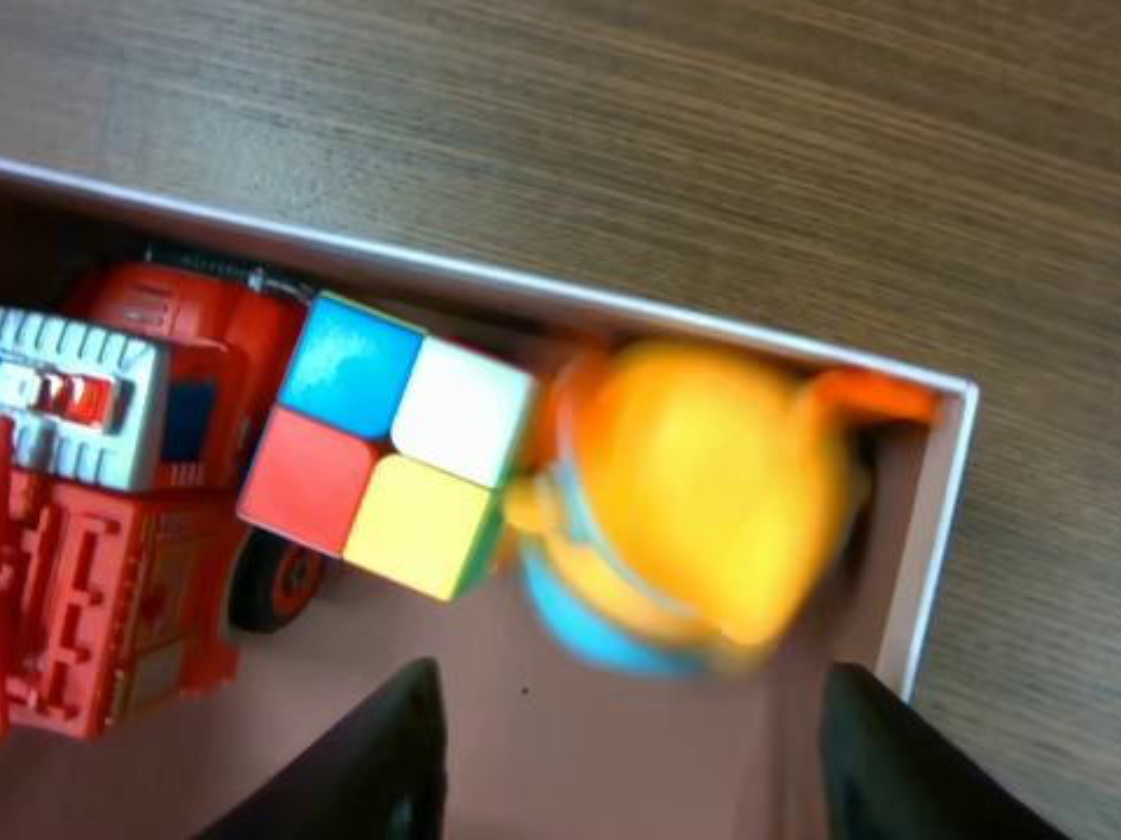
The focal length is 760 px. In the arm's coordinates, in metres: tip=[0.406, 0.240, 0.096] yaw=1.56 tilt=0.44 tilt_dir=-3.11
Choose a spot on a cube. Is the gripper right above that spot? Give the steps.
Cube: pixel (456, 423)
Where the gripper would land: (649, 552)
Error right in the picture ≈ -0.038 m
Error up in the picture ≈ 0.034 m
Picture right, in the arm's axes = (cos(yaw), sin(yaw)) = (cos(1.56), sin(1.56)) = (0.011, 1.000)
Picture up, in the arm's axes = (-sin(yaw), cos(yaw)) = (-1.000, 0.011)
Move = error right * picture right + error up * picture up = -0.038 * (0.011, 1.000) + 0.034 * (-1.000, 0.011) = (-0.034, -0.038) m
Target = tip + move = (0.406, 0.240) + (-0.034, -0.038) = (0.372, 0.202) m
Length of the move = sqrt((-0.034)^2 + (-0.038)^2) = 0.051 m
Lined up (within 0.02 m)? 0.051 >= 0.02, so no
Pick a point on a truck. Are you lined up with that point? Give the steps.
Truck: pixel (89, 575)
Where the gripper would land: (649, 552)
Error right in the picture ≈ -0.100 m
Error up in the picture ≈ 0.006 m, after correcting for the viewing angle (in raw pixels, the point is below the landing spot)
Picture right, in the arm's axes = (cos(yaw), sin(yaw)) = (cos(1.56), sin(1.56)) = (0.011, 1.000)
Picture up, in the arm's axes = (-sin(yaw), cos(yaw)) = (-1.000, 0.011)
Move = error right * picture right + error up * picture up = -0.100 * (0.011, 1.000) + 0.006 * (-1.000, 0.011) = (-0.007, -0.100) m
Target = tip + move = (0.406, 0.240) + (-0.007, -0.100) = (0.399, 0.140) m
Length of the move = sqrt((-0.007)^2 + (-0.100)^2) = 0.100 m
Lined up (within 0.02 m)? 0.100 >= 0.02, so no
